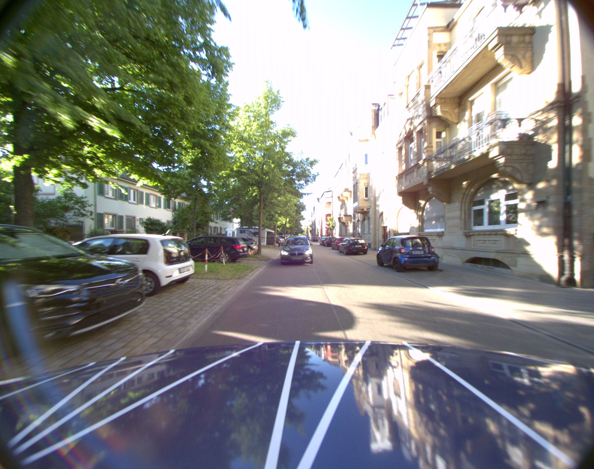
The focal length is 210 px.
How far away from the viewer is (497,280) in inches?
293

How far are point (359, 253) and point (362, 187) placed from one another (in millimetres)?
8652

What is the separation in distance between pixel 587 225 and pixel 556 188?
48.2 inches

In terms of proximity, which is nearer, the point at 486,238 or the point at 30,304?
the point at 30,304

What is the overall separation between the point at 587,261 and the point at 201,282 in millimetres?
11359

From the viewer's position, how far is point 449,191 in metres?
10.2

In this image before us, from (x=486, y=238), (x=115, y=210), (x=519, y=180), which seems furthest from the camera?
(x=115, y=210)

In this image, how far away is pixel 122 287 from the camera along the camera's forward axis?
11.2 ft

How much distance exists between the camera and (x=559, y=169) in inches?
237

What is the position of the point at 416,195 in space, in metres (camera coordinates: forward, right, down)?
(13.13, 7.47, -2.58)

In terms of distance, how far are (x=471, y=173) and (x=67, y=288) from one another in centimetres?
1226

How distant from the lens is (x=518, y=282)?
698cm

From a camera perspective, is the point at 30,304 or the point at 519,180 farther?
the point at 519,180

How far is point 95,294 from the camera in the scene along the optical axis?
2919mm

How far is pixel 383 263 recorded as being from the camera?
10253 millimetres

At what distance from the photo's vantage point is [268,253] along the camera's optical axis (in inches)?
777

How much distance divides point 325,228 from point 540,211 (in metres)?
58.4

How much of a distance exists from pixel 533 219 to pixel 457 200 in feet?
11.2

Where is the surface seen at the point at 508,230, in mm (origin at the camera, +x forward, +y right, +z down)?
(7694, 7764, -252)

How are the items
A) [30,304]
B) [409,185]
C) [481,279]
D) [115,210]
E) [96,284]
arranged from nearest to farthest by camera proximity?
[30,304]
[96,284]
[481,279]
[409,185]
[115,210]

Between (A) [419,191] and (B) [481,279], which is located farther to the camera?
(A) [419,191]

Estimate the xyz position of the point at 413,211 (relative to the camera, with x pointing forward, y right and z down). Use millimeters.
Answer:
(13210, 7328, -1589)

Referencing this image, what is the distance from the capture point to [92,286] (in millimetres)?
3017
